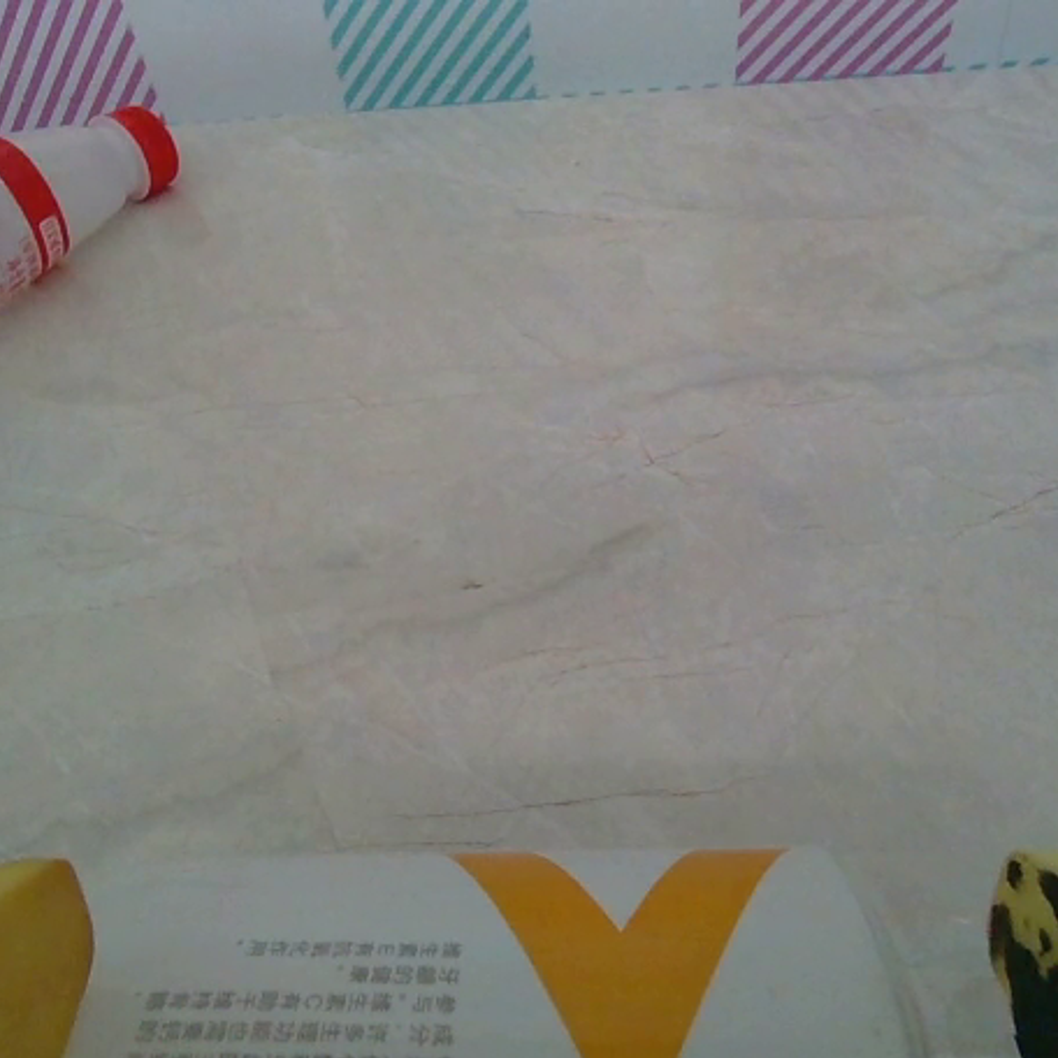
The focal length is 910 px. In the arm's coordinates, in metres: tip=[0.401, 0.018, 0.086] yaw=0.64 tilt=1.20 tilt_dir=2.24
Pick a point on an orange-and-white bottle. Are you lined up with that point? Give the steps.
Orange-and-white bottle: pixel (488, 977)
Where the gripper would land if lowered straight down: (544, 942)
Offset right in the picture ≈ -0.007 m
Offset up in the picture ≈ -0.004 m
Picture right, in the arm's axes = (cos(yaw), sin(yaw)) = (cos(0.64), sin(0.64)) = (0.802, 0.597)
Picture up, in the arm's axes = (-sin(yaw), cos(yaw)) = (-0.597, 0.802)
Move = offset right · picture right + offset up · picture up = -0.007 · (0.802, 0.597) + (-0.004) · (-0.597, 0.802) = (-0.003, -0.007) m
Goal = tip + move = (0.401, 0.018) + (-0.003, -0.007) = (0.398, 0.011) m
Distance to move = √((-0.003)² + (-0.007)²) = 0.008 m
Lined up (within 0.02 m)? 0.008 < 0.02, so yes
